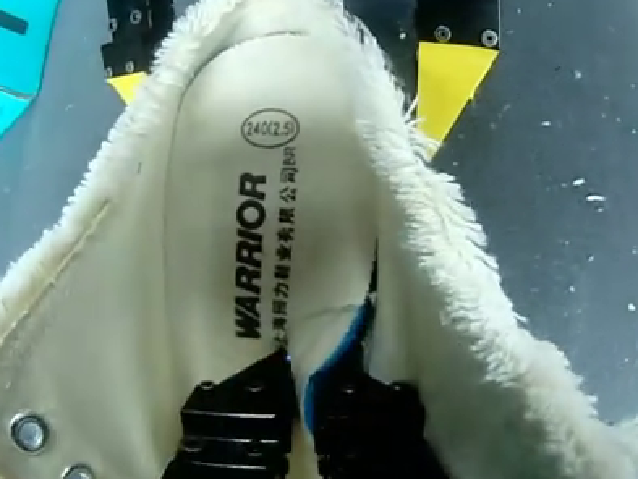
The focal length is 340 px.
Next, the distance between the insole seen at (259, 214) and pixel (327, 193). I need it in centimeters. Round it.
2 cm

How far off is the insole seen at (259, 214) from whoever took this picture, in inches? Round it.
4 in

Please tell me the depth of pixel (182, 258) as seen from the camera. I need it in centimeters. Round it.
10 cm

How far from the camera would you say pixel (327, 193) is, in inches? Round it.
4 in

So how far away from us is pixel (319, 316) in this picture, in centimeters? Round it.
10 cm

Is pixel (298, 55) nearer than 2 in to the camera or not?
nope

